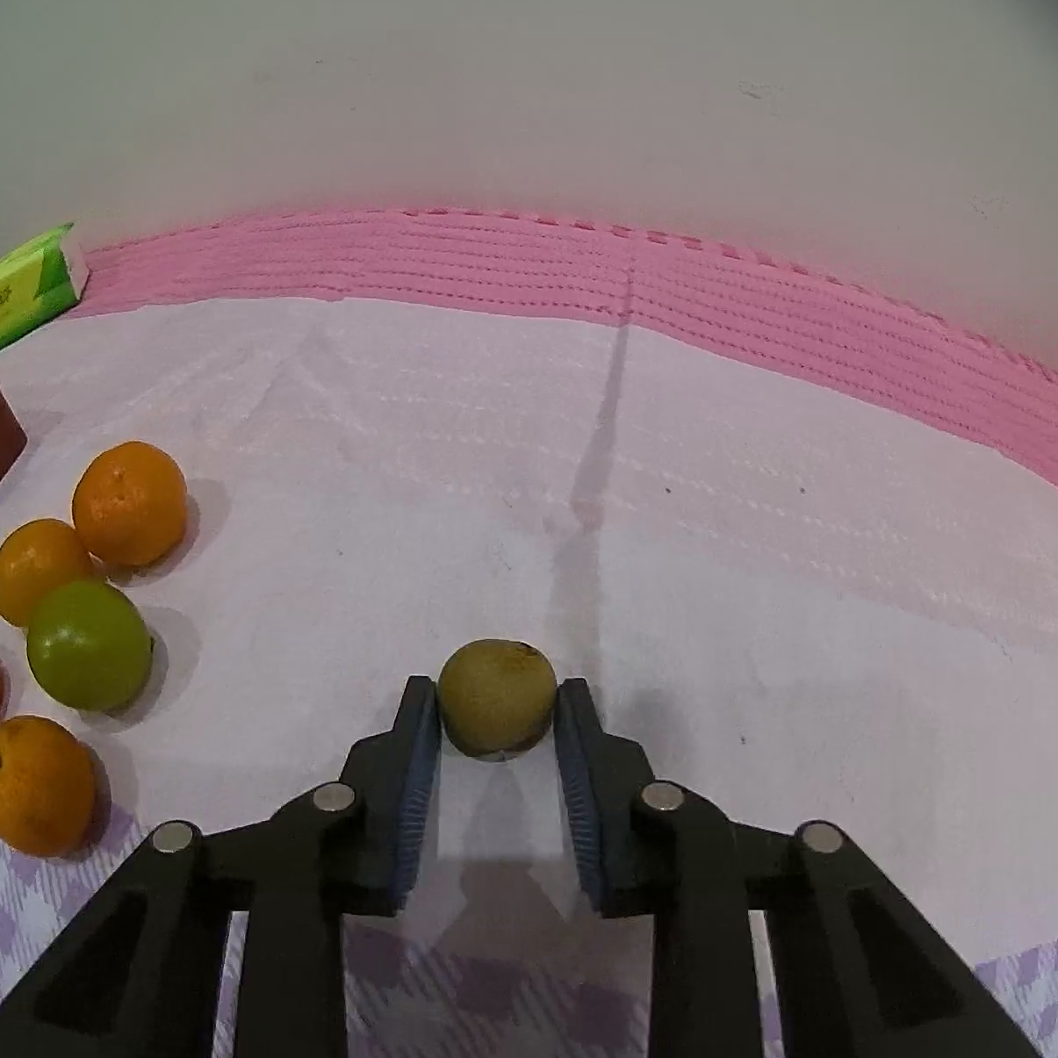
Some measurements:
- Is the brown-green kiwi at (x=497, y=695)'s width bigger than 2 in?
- No
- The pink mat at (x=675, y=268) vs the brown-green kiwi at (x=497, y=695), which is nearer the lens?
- The brown-green kiwi
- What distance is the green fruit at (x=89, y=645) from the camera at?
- 10.4 cm
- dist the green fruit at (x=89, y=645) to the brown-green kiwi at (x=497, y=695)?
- 10.0 cm
